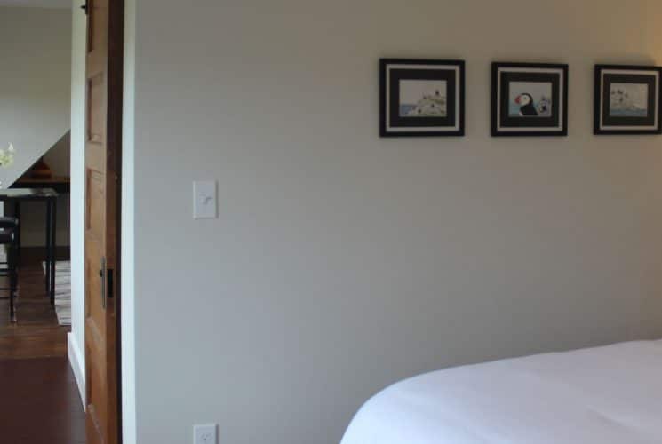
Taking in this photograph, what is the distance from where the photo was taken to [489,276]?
9.98ft

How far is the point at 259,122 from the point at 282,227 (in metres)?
0.36

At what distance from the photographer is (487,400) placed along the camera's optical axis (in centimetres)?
188

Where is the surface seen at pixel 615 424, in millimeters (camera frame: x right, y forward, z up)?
(600, 1743, -426)

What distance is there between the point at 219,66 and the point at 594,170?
1.50 m

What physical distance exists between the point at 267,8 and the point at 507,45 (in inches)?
35.6

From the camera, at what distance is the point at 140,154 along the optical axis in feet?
8.38

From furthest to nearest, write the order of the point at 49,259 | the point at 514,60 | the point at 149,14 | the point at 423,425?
the point at 49,259
the point at 514,60
the point at 149,14
the point at 423,425

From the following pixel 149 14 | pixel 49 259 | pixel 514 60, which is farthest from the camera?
pixel 49 259

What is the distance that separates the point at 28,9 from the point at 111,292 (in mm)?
7172

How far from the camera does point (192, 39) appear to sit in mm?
2592

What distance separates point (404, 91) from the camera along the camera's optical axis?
9.38 feet

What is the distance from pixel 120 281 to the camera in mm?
2768

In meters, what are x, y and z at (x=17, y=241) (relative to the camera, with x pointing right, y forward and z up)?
(-2.83, 7.46, -0.18)

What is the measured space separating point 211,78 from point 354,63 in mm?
493

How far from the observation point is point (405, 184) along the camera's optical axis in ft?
9.51

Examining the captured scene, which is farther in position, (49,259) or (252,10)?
(49,259)

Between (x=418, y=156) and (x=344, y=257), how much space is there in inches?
17.6

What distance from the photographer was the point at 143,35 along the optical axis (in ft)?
8.28

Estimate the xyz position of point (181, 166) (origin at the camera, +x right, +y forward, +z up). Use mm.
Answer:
(-472, 2611, 175)

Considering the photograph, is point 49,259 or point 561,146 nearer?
point 561,146

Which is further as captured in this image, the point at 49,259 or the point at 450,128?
the point at 49,259

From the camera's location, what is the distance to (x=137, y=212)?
256 cm
